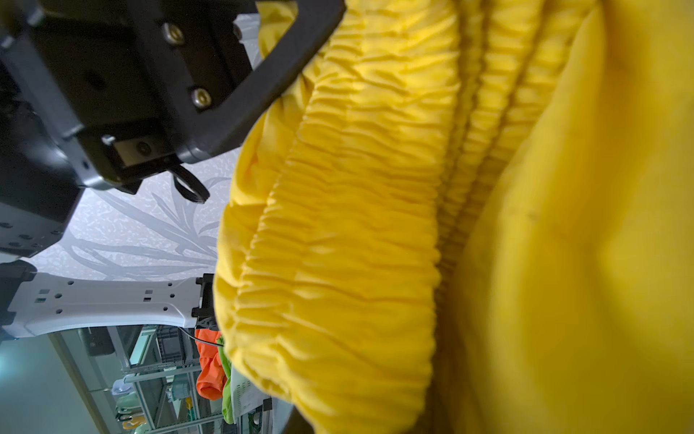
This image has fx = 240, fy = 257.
The gap between the jaw tips and the gathered waistband located at (357, 188) is about 2.6 in.
